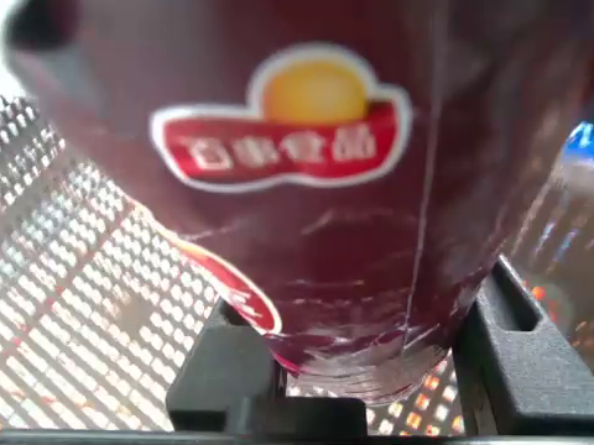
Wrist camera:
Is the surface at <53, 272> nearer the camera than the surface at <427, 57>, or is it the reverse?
The surface at <427, 57>.

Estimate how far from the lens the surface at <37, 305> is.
31.2 centimetres.

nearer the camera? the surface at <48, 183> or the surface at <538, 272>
The surface at <538, 272>.

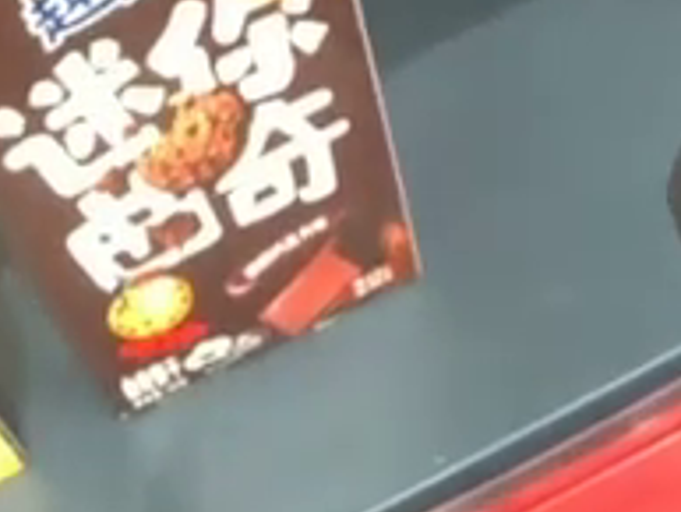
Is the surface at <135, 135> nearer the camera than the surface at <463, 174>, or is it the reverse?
The surface at <135, 135>.

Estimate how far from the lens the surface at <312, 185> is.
28.4 centimetres.

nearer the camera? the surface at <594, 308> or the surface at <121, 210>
The surface at <121, 210>.

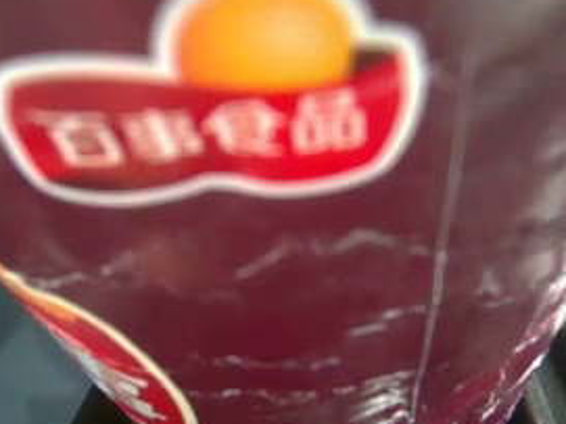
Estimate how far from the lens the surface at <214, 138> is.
3.8 centimetres.

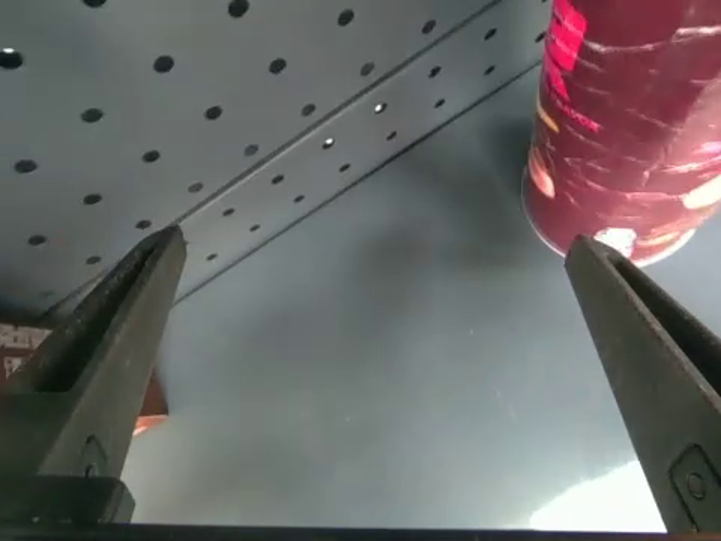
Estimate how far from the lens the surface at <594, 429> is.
19.5 centimetres.

